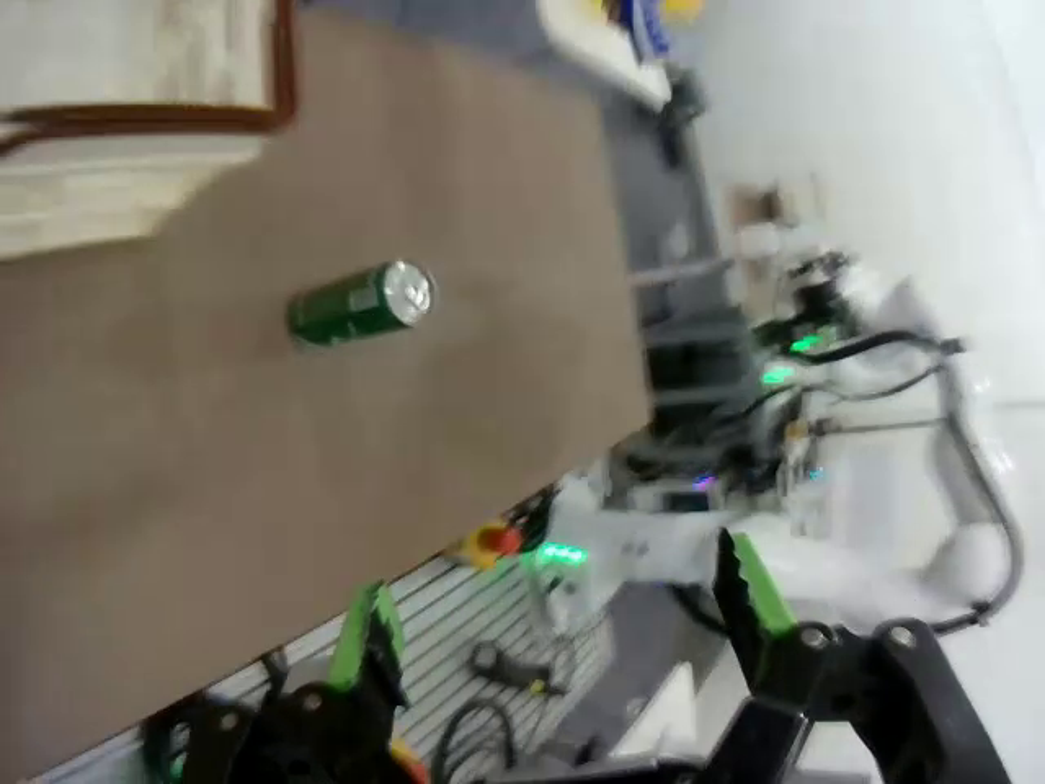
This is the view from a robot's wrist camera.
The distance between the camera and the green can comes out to 41.3 cm.
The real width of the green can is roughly 4.9 cm.
